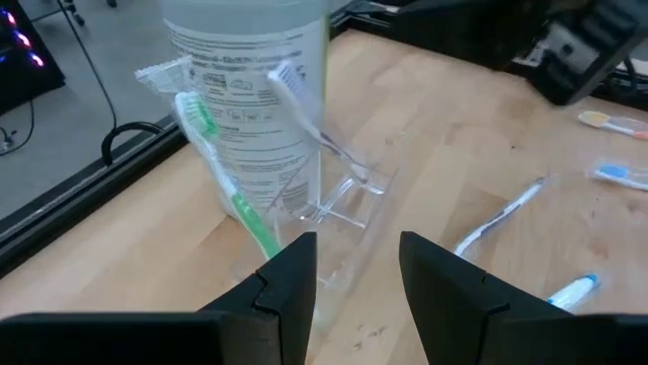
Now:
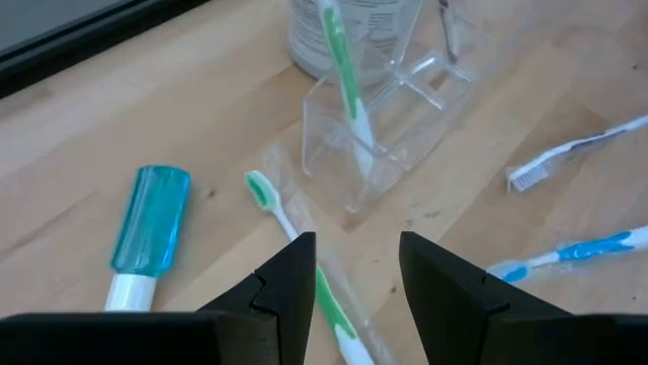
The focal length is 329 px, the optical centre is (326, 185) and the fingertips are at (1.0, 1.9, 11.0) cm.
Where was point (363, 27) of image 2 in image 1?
[276, 184]
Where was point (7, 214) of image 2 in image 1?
out of view
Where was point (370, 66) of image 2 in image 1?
[293, 207]
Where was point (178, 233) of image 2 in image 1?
out of view
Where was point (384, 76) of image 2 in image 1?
[309, 211]
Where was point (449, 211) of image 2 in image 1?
[392, 324]
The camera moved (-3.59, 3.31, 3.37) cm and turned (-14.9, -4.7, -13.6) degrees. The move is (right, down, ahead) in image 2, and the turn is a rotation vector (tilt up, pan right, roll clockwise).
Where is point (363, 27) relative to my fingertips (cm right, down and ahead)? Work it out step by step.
Same point in image 1: (276, 184)
Lens distortion: small
With the camera's turn undone = (276, 184) rotated by (14.9, 4.7, 13.6) degrees = (314, 88)
Parallax in y = 88 − 27 = 61 px
Pixels from centre = 88 − 185 = -97 px
Depth = (focal length × move down − pixels from centre × move ahead) ÷ parallax = (329 × 3.31 − (-97) × 3.37) ÷ 61 = (1088.99 − (-326.89)) ÷ 61 = 1415.88 ÷ 61 = 23.2 cm
Right of the camera = (x − centre x) × depth ÷ focal length = (363 − 326) × 23.2 ÷ 329 = 2.6 cm
Down from the camera = (y − centre y) × depth ÷ focal length = (27 − 185) × 23.2 ÷ 329 = -11.1 cm
From the fingertips = (right, down, depth) − fingertips = (2.6, -11.1, 23.2) − (1.0, 1.9, 11.0) = (1.6, -13.0, 12.2) cm
Would the fingertips close on that exact spot? no
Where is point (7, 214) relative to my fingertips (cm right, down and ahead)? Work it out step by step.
Same point in image 1: out of view, so can't triangulate
Depth ≈ 20.9 cm
Right of the camera ≈ -20.5 cm
Down from the camera ≈ 1.9 cm
From the fingertips = (right, down, depth) − fingertips = (-20.5, 1.9, 20.9) − (1.0, 1.9, 11.0) = (-21.5, 0.0, 9.9) cm
Would the fingertips close on that exact spot? no
